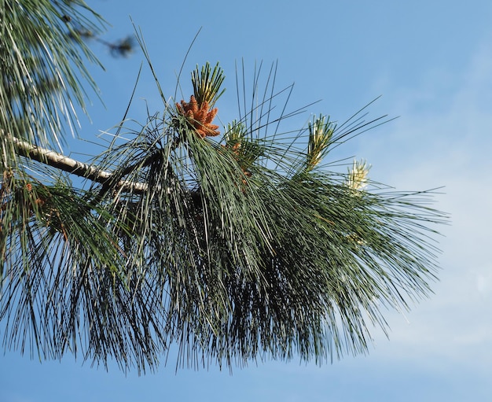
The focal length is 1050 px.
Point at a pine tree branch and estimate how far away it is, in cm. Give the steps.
Pixel: (72, 165)
Edge pixels: (12, 141), (145, 190)
Span in the image = √((145 - 12)² + (190 - 141)²) = 142 px
Real span ≈ 18.2 cm
Distance from the camera = focal length × real span / span in the image = 1050 × 18.2 / 142 = 134.6 cm
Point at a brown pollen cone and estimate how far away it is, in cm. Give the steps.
Pixel: (199, 116)
Edge pixels: (183, 101), (217, 134)
Span in the image = √((217 - 183)² + (134 - 101)²) = 47 px
Real span ≈ 6.6 cm
Distance from the camera = focal length × real span / span in the image = 1050 × 6.6 / 47 = 147.4 cm
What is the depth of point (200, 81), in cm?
144.4
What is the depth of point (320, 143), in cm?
168.5
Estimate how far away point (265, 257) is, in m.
1.542
